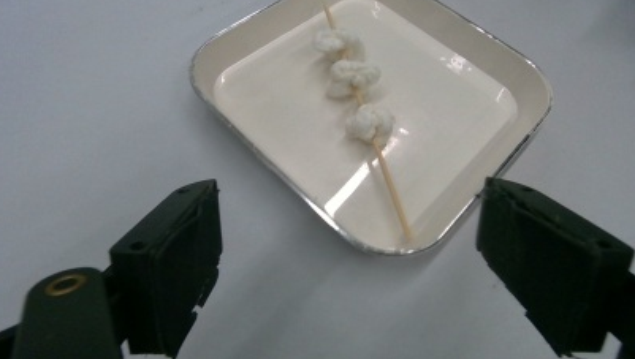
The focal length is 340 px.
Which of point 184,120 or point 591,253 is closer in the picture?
point 591,253

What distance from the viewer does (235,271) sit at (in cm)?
14.4

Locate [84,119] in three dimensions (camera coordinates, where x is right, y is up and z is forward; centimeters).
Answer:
(-11.8, 3.1, 17.2)

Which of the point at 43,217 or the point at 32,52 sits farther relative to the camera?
the point at 32,52

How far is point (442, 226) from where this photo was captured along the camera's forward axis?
0.504ft

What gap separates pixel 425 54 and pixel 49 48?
218 mm

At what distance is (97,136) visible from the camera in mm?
168

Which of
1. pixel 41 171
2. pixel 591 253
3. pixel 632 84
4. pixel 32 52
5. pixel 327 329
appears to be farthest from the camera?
pixel 632 84

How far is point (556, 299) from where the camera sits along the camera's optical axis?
0.233 feet

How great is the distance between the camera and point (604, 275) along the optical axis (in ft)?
0.206

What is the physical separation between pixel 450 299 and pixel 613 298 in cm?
8.7

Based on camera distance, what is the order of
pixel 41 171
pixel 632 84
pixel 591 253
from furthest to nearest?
pixel 632 84
pixel 41 171
pixel 591 253

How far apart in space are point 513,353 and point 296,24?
20.3 centimetres

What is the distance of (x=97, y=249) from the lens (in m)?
0.144

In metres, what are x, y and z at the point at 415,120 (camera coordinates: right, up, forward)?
(0.053, 0.032, 0.186)

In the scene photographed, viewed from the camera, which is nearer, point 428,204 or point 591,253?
point 591,253

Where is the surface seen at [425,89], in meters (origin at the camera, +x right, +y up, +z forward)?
(0.061, 0.052, 0.197)

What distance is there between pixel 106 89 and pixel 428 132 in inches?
6.82

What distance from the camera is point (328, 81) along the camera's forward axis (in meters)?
0.194

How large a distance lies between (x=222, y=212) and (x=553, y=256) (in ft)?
0.409

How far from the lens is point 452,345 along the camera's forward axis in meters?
0.138

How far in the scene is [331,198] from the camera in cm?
16.1

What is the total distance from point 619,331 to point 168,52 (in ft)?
0.720
